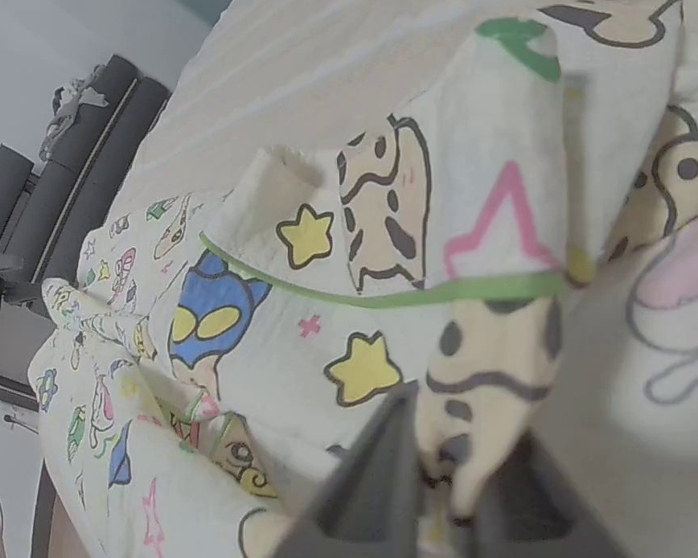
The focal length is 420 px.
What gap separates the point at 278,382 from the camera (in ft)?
0.418

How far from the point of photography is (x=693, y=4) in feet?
0.251

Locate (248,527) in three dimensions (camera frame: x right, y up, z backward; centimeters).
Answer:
(-2.7, -6.3, -10.2)

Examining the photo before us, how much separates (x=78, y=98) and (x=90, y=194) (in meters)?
0.449

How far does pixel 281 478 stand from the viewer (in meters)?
0.135

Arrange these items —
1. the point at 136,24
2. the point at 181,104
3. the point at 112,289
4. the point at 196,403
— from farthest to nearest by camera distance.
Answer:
1. the point at 136,24
2. the point at 181,104
3. the point at 112,289
4. the point at 196,403

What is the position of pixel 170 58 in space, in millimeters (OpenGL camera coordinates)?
(-963, 1063, -1895)

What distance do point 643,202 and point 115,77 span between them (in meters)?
2.217

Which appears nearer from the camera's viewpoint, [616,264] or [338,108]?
[616,264]

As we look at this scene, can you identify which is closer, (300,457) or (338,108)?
(300,457)

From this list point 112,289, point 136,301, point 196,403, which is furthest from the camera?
point 112,289

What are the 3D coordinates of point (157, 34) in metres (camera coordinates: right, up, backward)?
(-1.036, 1.165, -1.823)

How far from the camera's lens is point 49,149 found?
1577 mm

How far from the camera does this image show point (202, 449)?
16.1 cm

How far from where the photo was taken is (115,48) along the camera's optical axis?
1.717 m

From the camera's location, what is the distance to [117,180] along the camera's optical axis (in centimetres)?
174.0

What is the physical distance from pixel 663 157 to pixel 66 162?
6.659 feet

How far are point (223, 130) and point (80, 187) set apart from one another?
171.0cm

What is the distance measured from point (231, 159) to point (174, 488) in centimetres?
20.1

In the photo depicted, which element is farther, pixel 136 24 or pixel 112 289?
pixel 136 24

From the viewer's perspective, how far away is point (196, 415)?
0.564ft

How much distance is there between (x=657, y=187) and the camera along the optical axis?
0.070 meters

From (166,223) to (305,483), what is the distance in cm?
25.1
